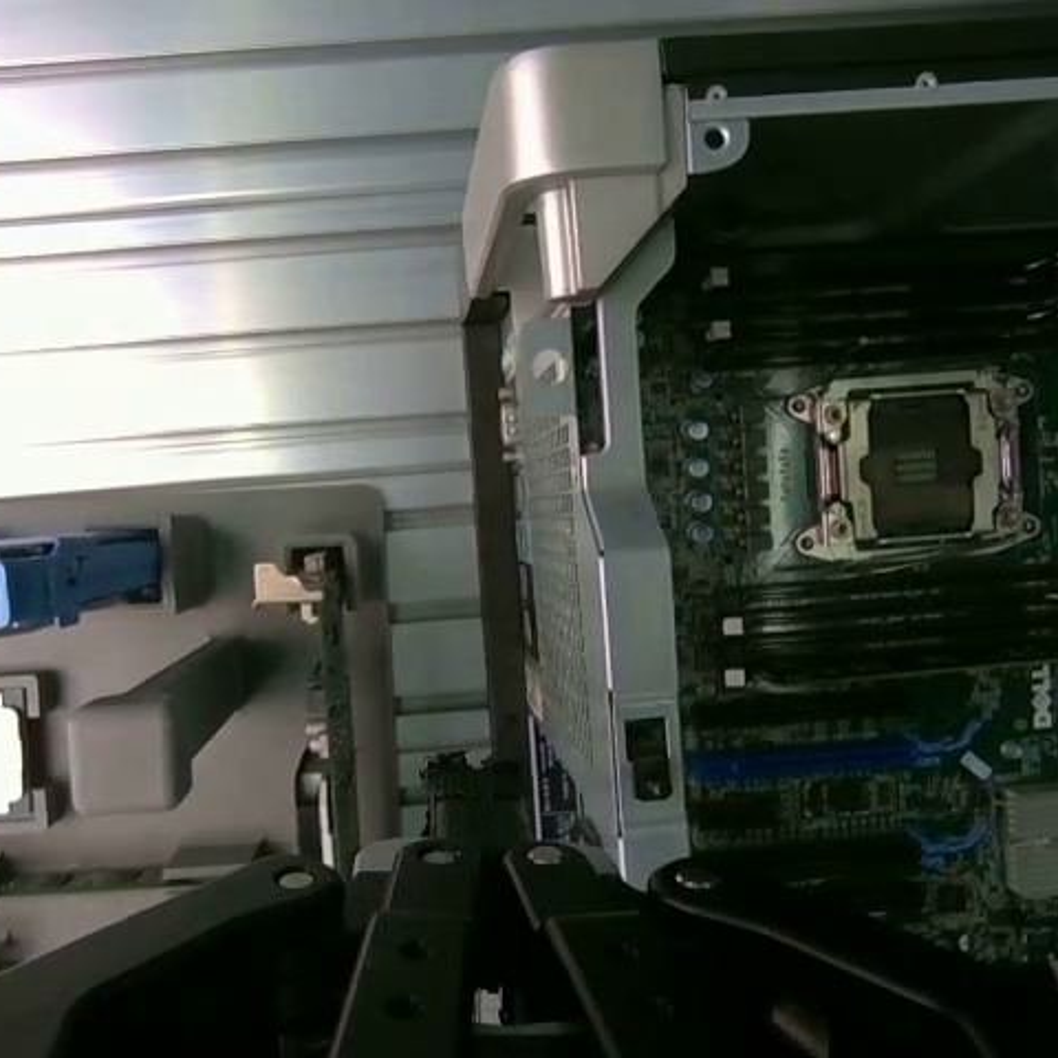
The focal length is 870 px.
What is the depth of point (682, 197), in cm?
20.9
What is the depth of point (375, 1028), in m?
0.07
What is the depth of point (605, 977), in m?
0.08
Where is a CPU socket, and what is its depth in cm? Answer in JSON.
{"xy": [915, 450], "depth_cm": 35.1}
